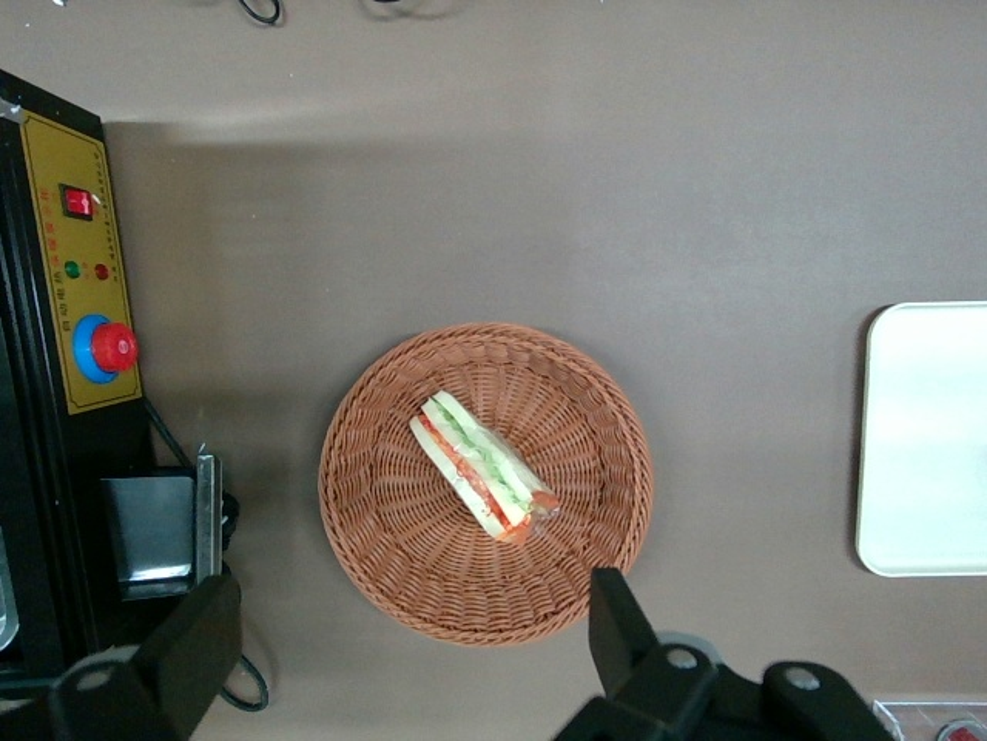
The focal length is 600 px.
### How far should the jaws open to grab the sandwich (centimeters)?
5.3 cm

